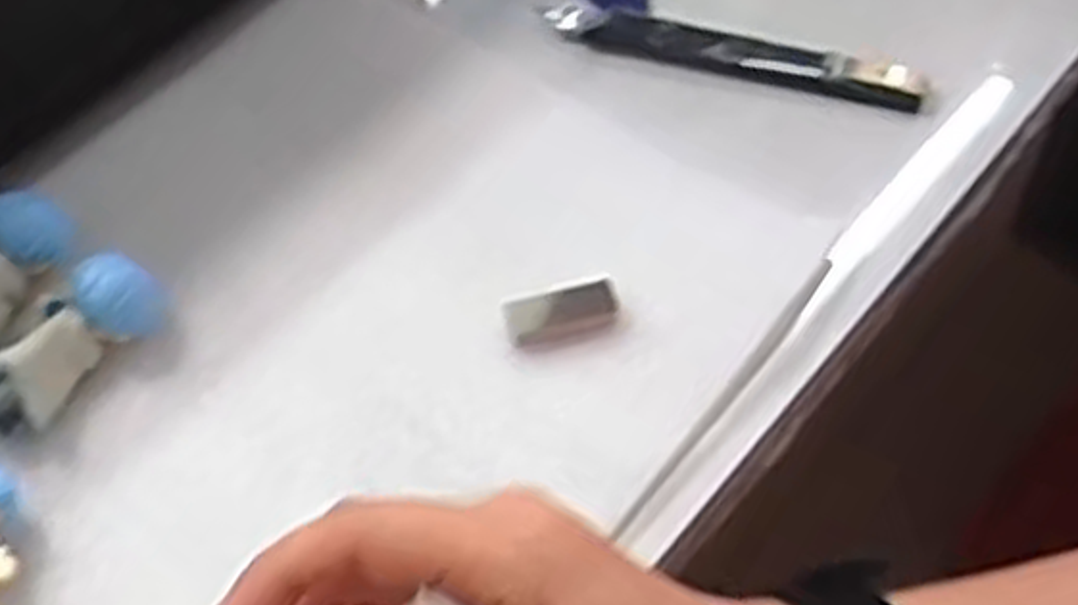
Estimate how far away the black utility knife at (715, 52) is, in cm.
49.8
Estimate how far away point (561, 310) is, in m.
0.43
